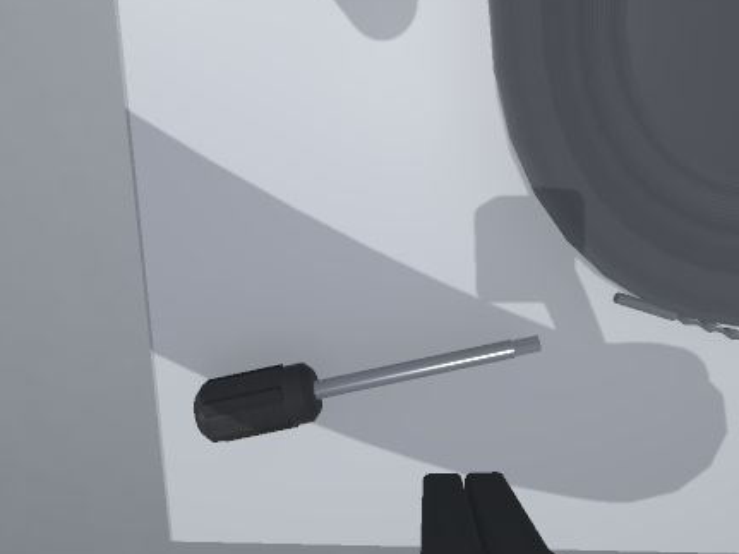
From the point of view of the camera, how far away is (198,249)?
0.651 feet

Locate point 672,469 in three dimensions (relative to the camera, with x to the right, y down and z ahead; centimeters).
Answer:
(13.7, 8.7, 23.7)

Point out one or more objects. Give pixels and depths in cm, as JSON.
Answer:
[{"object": "screwdriver", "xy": [302, 393], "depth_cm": 19.5}, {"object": "plate", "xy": [724, 105], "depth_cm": 17.9}]

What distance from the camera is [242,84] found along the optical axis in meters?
0.180

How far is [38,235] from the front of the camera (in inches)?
38.67

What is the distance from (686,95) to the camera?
0.178 metres

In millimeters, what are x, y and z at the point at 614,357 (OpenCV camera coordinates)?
(99, 33, 216)

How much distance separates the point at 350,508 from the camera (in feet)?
0.793

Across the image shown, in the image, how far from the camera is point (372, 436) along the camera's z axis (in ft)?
0.748

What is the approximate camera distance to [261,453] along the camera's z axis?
23.0 centimetres

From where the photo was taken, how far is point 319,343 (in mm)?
212
